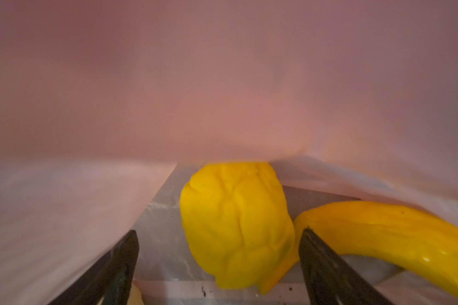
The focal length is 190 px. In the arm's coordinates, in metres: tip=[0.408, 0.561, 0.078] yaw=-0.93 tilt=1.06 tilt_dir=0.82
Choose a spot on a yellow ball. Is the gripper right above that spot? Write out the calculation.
Yellow ball: pixel (235, 221)
Spot straight below the gripper: (213, 242)
Offset right in the image ≈ 0.012 m
Offset up in the image ≈ 0.008 m
Image right, in the arm's axes = (cos(yaw), sin(yaw)) = (cos(-0.93), sin(-0.93)) = (0.598, -0.802)
Image up, in the arm's axes = (-sin(yaw), cos(yaw)) = (0.802, 0.598)
Move = offset right · image right + offset up · image up = 0.012 · (0.598, -0.802) + 0.008 · (0.802, 0.598) = (0.014, -0.005) m
Target = tip + move = (0.408, 0.561) + (0.014, -0.005) = (0.422, 0.556) m
Distance to move = √(0.014² + (-0.005)²) = 0.015 m
Lined up (within 0.02 m)? 0.015 < 0.02, so yes
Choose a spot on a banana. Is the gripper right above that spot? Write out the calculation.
Banana: pixel (388, 230)
Spot straight below the gripper: (213, 242)
Offset right in the image ≈ 0.091 m
Offset up in the image ≈ 0.005 m
Image right, in the arm's axes = (cos(yaw), sin(yaw)) = (cos(-0.93), sin(-0.93)) = (0.598, -0.802)
Image up, in the arm's axes = (-sin(yaw), cos(yaw)) = (0.802, 0.598)
Move = offset right · image right + offset up · image up = 0.091 · (0.598, -0.802) + 0.005 · (0.802, 0.598) = (0.058, -0.070) m
Target = tip + move = (0.408, 0.561) + (0.058, -0.070) = (0.466, 0.491) m
Distance to move = √(0.058² + (-0.070)²) = 0.091 m
Lined up (within 0.02 m)? 0.091 ≥ 0.02, so no
